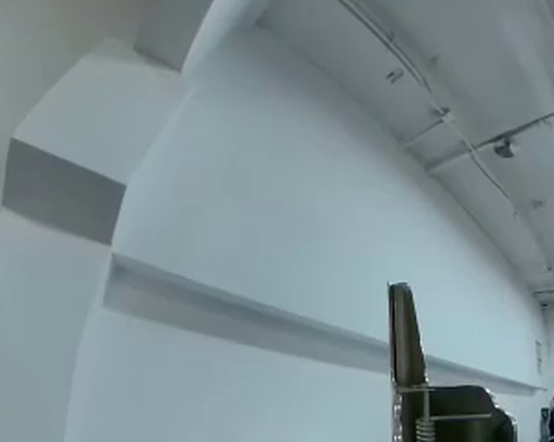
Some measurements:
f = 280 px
> is point x=331, y=77 behind point x=371, y=296 depth-wise
[a] No
[b] Yes
b
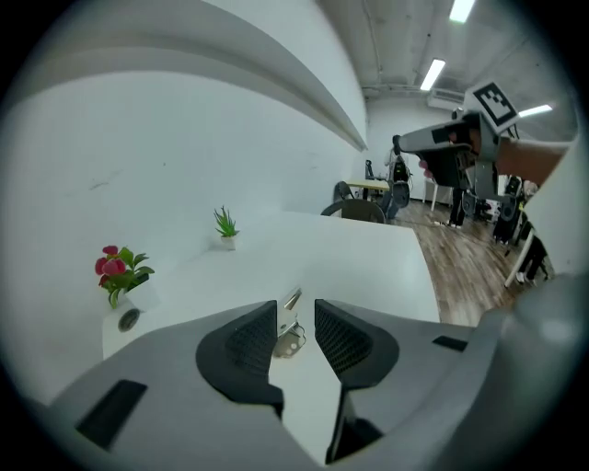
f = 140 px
> is point x=398, y=296 behind point x=354, y=170 depth-wise
[a] No
[b] Yes
a
